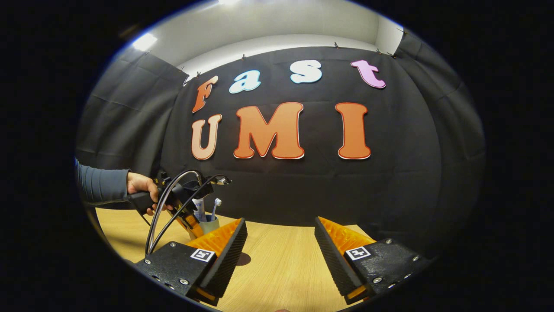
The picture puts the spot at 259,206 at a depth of 676 mm.
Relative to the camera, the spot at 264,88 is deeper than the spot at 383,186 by 193 mm.
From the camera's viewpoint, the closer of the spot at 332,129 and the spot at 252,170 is the spot at 332,129.
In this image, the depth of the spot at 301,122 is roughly 626 mm.
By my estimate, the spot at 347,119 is 567 mm from the camera.
